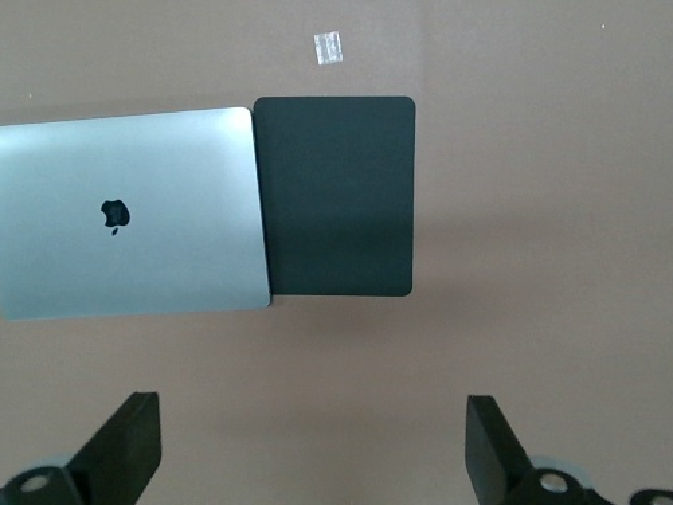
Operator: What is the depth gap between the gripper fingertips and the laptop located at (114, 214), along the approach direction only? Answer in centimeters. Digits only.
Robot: 37.5
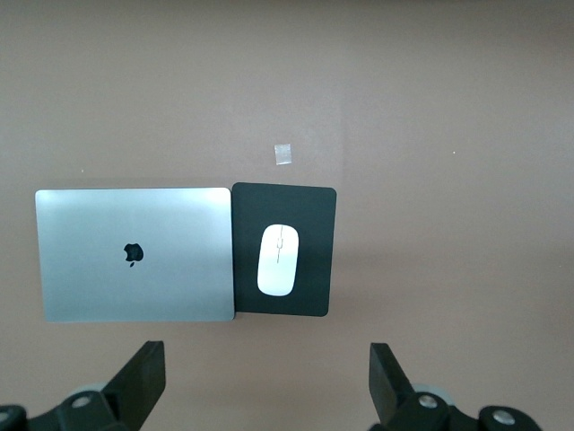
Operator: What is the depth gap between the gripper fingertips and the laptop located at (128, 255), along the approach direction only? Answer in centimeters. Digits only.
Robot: 36.8
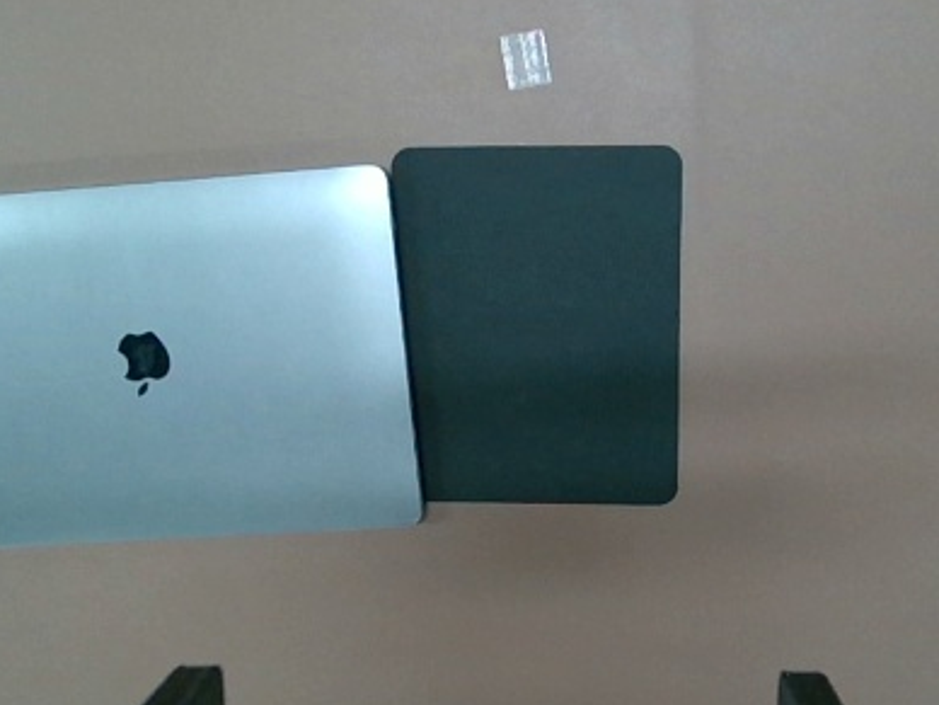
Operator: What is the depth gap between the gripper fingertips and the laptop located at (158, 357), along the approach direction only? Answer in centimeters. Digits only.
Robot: 37.6
